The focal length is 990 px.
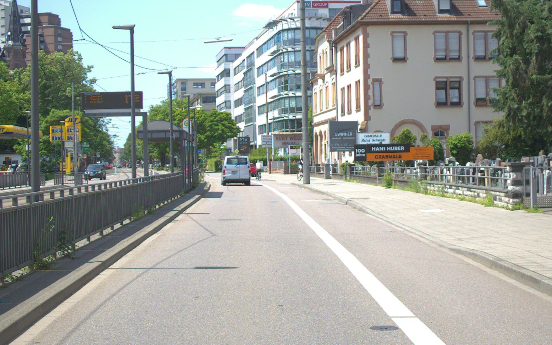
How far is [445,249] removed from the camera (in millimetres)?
17249

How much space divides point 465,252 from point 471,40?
5833 cm

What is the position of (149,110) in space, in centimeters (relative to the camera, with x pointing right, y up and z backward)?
(-338, 158, -2684)

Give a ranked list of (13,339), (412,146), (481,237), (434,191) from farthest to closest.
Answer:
1. (412,146)
2. (434,191)
3. (481,237)
4. (13,339)

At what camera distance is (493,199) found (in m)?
26.8

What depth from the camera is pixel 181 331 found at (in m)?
8.56

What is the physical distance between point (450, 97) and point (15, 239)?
63.9 m

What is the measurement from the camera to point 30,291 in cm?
1026

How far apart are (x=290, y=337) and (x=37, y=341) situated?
205 centimetres

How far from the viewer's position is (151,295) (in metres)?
10.6

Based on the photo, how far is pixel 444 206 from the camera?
30.2 meters

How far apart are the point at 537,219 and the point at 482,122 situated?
50.7 m

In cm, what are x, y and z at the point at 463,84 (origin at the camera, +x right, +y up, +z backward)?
(1395, 616, -7241)

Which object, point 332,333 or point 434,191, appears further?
point 434,191

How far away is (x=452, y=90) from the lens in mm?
74787

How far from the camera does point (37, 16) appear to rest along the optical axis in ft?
42.7

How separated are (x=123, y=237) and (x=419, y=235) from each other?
20.0 feet

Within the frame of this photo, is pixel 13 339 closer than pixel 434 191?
Yes

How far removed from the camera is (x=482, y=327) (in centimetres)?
878

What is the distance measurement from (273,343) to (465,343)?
1569 millimetres

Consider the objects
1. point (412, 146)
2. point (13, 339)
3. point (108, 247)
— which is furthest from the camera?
point (412, 146)

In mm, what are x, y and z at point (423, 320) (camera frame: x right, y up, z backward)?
(1387, -1405, -9166)

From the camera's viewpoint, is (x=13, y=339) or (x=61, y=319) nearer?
(x=13, y=339)
